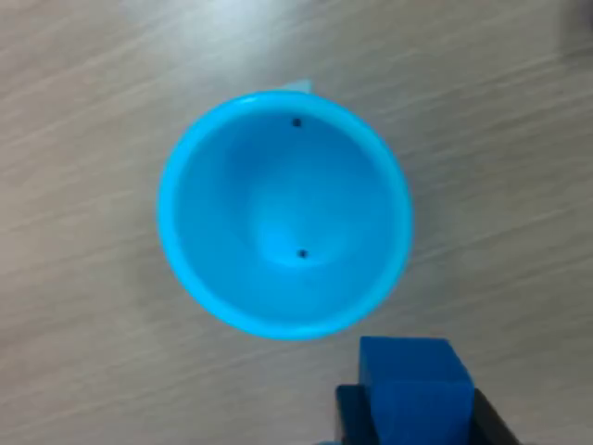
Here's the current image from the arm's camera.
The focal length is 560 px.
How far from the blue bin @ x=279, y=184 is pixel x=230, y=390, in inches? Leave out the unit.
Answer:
4.9
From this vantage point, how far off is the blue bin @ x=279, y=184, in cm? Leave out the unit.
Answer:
28.8
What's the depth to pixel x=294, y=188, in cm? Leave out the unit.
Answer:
28.7
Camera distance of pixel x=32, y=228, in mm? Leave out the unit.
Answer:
316
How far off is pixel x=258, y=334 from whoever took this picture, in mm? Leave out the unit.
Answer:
233
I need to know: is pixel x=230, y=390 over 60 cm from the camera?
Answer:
no
